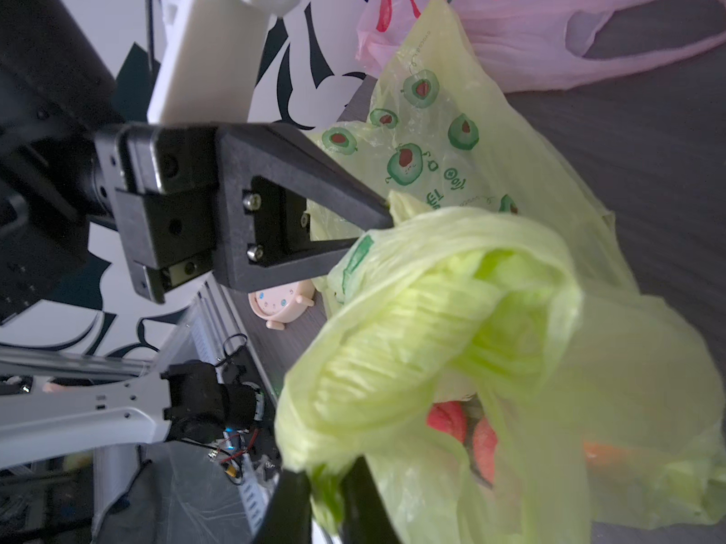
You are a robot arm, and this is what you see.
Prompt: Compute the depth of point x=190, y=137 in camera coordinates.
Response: It's roughly 10.6 centimeters from the lens.

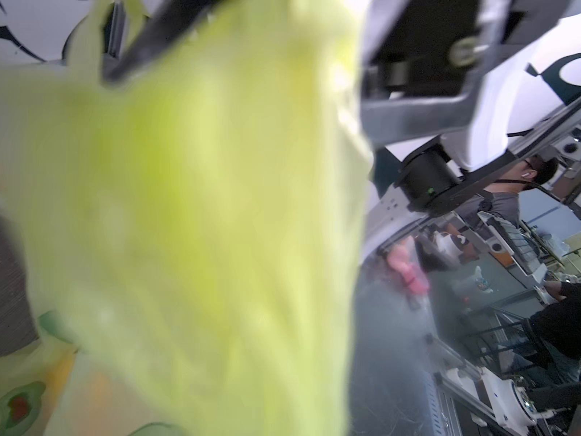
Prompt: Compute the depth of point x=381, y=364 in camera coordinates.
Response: It's roughly 62.6 centimeters from the lens.

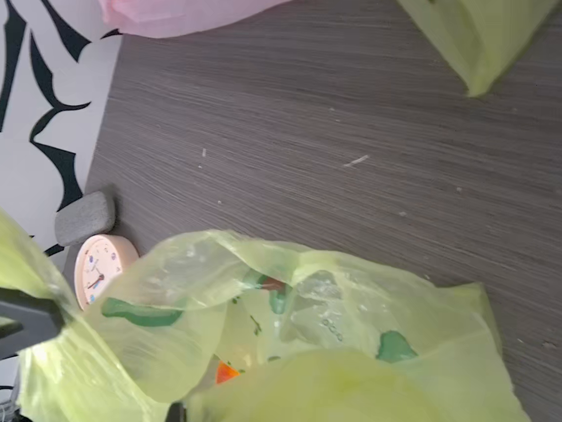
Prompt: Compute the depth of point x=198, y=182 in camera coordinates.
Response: It's roughly 41.9 centimeters from the lens.

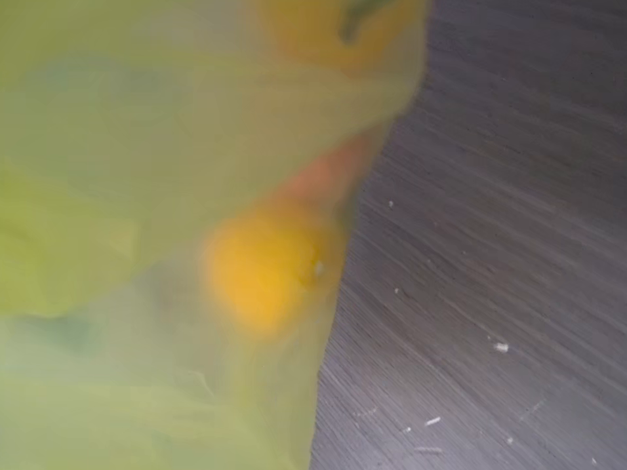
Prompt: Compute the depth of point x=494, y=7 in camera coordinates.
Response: It's roughly 30.9 centimeters from the lens.

